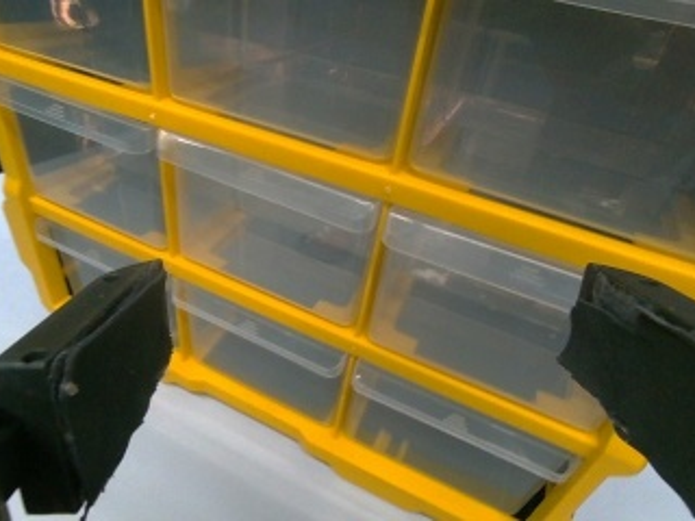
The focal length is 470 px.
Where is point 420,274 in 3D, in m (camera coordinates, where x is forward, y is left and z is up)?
(0.213, -0.032, -0.006)

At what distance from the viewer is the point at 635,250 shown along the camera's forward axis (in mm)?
171

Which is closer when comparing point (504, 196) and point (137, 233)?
point (504, 196)

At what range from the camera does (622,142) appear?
160 mm

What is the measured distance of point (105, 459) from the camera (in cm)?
6.9

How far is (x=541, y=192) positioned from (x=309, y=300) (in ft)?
0.417

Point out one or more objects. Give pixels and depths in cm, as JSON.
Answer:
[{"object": "cabinet", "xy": [383, 185], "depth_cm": 19.4}]

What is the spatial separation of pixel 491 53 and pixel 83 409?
15.8 cm

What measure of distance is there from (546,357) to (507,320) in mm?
24

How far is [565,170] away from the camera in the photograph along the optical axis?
6.71 inches

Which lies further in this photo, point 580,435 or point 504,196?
point 580,435

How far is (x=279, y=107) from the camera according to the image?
0.202 meters

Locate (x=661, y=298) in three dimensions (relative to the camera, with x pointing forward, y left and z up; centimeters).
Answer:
(8.0, -5.1, -0.6)

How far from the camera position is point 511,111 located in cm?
16.8

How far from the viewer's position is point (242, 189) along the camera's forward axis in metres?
0.217

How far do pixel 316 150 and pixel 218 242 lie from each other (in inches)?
3.50

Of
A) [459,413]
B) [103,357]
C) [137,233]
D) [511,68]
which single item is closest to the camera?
[103,357]

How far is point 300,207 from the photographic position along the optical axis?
0.685 ft
